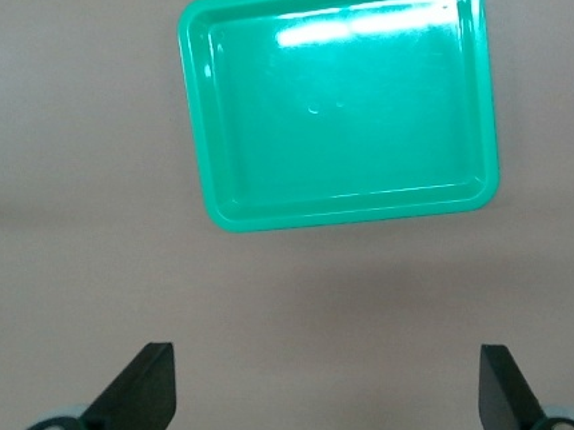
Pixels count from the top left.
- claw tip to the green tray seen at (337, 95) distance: 0.44 m
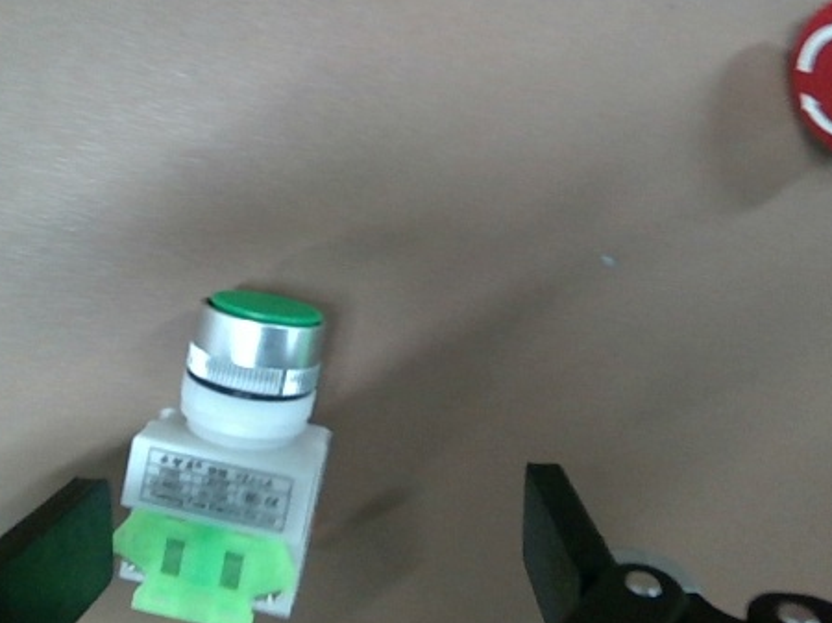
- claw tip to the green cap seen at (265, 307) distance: 0.04 m
